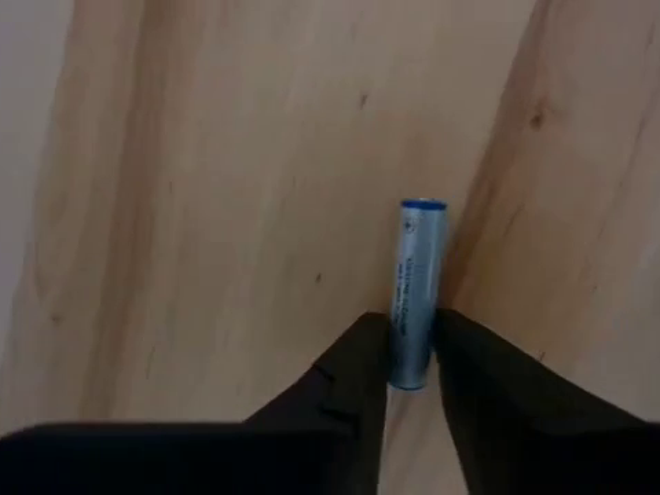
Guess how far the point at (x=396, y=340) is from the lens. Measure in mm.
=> About 96 mm from the camera.
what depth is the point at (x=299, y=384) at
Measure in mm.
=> It's roughly 69 mm from the lens.
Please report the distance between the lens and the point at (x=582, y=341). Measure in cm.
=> Approximately 10.4 cm.
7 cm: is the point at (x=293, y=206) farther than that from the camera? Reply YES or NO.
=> YES
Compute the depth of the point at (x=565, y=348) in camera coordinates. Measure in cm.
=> It's 10.4 cm away.
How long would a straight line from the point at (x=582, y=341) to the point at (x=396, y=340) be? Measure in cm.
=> The distance is about 4.8 cm.
